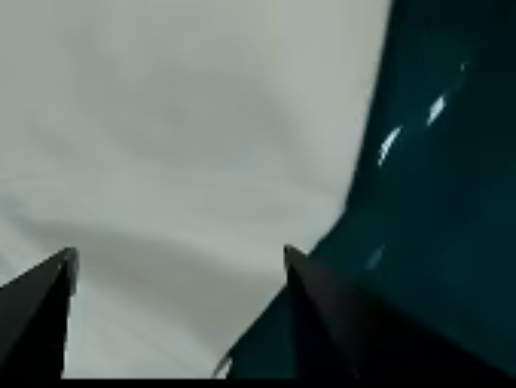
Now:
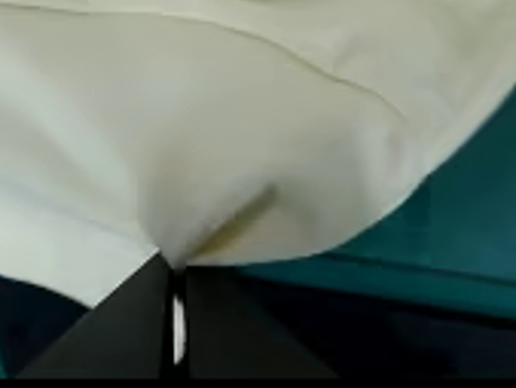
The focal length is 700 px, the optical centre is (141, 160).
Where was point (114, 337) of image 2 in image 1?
on the gripper
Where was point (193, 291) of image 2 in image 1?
on the gripper
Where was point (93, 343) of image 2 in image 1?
on the gripper
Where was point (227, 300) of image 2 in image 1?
on the gripper
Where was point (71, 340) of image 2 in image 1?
on the gripper
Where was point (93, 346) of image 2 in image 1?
on the gripper
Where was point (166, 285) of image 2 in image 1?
on the gripper
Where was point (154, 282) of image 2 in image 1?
on the gripper
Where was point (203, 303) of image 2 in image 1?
on the gripper
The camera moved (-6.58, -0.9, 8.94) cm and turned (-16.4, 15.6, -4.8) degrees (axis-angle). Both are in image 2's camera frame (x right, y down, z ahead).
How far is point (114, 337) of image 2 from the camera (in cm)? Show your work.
Match in image 1: it moves with the camera, so can't triangulate
Depth ≈ 11.7 cm
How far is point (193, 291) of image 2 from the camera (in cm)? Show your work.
Match in image 1: it moves with the camera, so can't triangulate
Depth ≈ 13.9 cm
